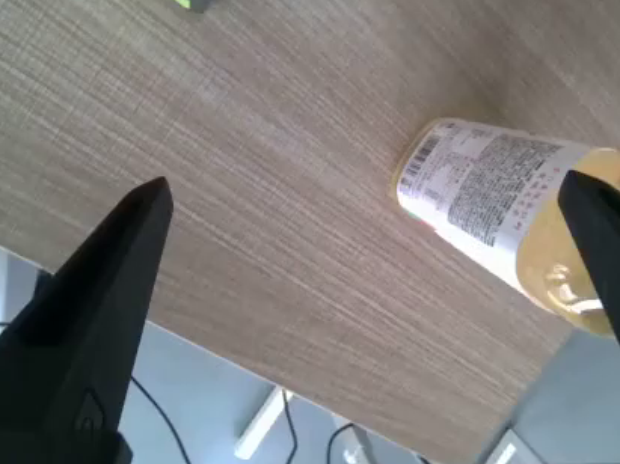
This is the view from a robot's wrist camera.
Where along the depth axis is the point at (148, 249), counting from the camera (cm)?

10.8 centimetres

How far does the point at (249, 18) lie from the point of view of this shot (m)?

0.248 metres

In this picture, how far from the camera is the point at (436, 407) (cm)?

36.1 centimetres

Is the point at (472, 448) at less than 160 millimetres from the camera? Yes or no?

no

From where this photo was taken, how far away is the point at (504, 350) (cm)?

36.0 centimetres

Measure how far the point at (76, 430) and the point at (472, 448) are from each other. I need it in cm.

37.9 centimetres

